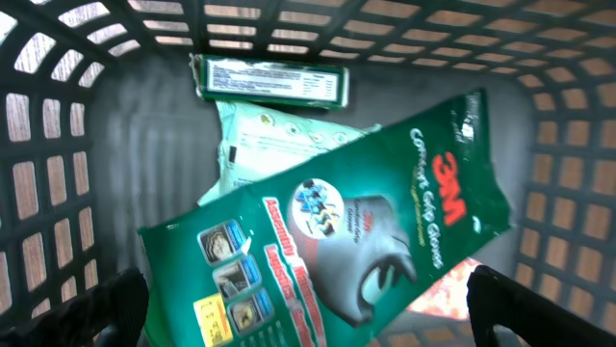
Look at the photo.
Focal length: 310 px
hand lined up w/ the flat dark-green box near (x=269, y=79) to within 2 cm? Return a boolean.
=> False
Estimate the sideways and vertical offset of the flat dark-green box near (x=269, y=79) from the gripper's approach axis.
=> Left 2.4 cm and up 3.9 cm.
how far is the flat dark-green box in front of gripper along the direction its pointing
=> Around 13.2 cm.
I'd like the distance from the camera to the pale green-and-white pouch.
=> Around 20.7 cm.
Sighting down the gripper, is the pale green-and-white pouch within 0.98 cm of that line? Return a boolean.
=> False
